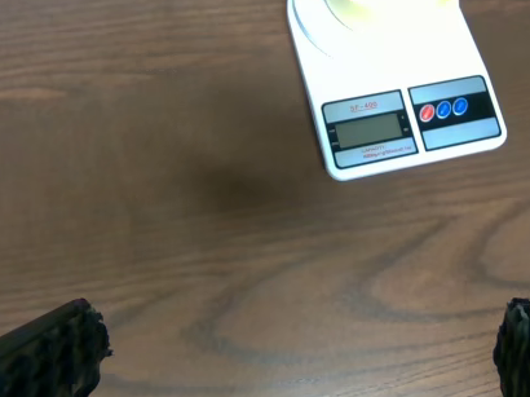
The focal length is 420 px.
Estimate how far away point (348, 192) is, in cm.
33.5
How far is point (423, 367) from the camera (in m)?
0.295
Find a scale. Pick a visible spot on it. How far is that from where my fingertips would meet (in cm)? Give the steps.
Where the fingertips would meet: at (300, 331), depth ≈ 9.5 cm
Scale: at (397, 80), depth ≈ 34.4 cm
Forward = object depth - fingertip depth = 34.4 - 9.5 = 24.9 cm
Right of the fingertips ≈ 7.7 cm
Down from the fingertips ≈ -11.7 cm
Total distance = √(forward² + right² + down²) = √(24.9² + 7.7² + (-11.7)²) = 28.6 cm
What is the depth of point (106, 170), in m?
0.331
